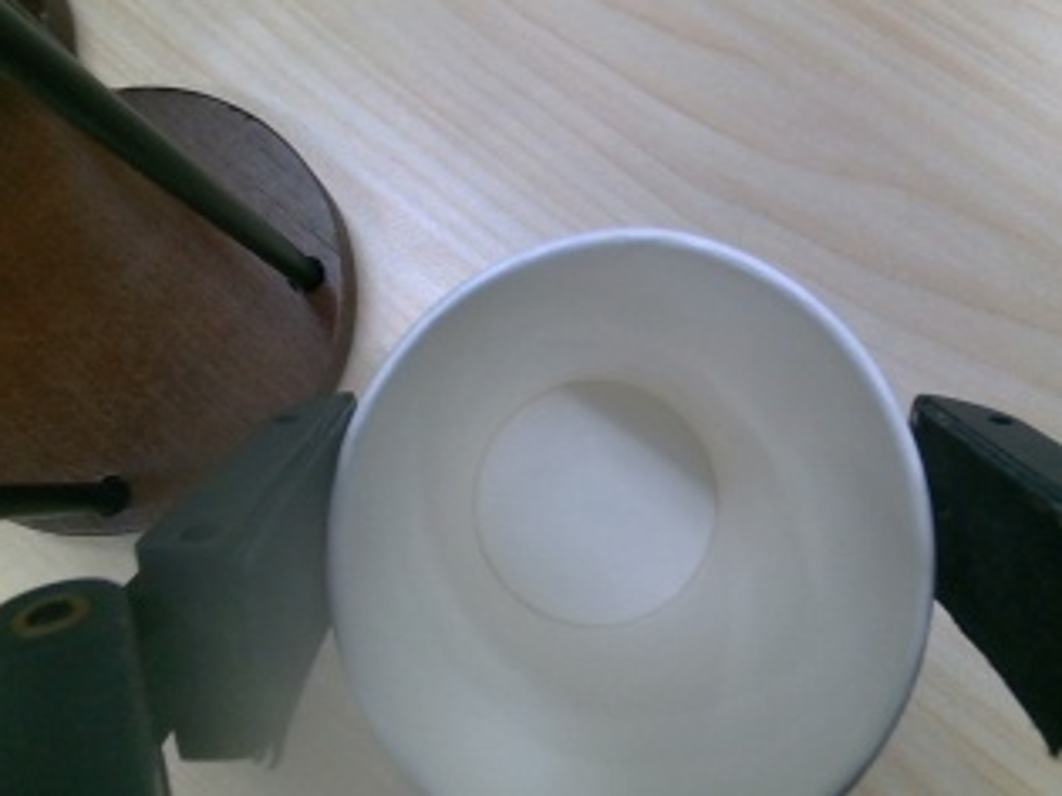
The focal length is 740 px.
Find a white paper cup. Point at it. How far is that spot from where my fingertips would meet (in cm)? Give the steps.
Where the fingertips would meet: at (623, 433), depth ≈ 11.2 cm
White paper cup: at (632, 534), depth ≈ 16.0 cm
Forward = object depth - fingertip depth = 16.0 - 11.2 = 4.8 cm
Right of the fingertips ≈ 0.6 cm
Down from the fingertips ≈ 2.5 cm
Total distance = √(forward² + right² + down²) = √(4.8² + 0.6² + 2.5²) = 5.4 cm
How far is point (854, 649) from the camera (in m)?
0.09
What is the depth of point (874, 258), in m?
0.17
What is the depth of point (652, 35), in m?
0.18
